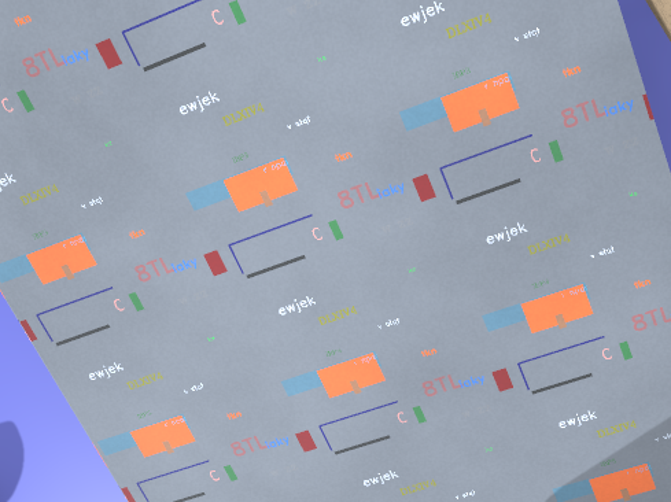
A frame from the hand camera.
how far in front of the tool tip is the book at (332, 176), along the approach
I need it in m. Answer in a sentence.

In the gripper's forward direction, the gap from the tips to the book at (332, 176) measures 0.08 m.

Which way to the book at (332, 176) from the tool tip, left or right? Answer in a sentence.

For alignment with the book at (332, 176), the direction of travel is left.

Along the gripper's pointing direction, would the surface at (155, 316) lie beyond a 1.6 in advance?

yes

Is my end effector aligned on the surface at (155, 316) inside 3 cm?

no

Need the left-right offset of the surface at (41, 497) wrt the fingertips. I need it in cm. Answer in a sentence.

The horizontal offset in the image from the tool tip to the surface at (41, 497) is 11 cm left.

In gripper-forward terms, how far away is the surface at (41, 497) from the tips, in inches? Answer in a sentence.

Depth-wise, along the approach, the surface at (41, 497) lies in front of the fingers by 4 in.

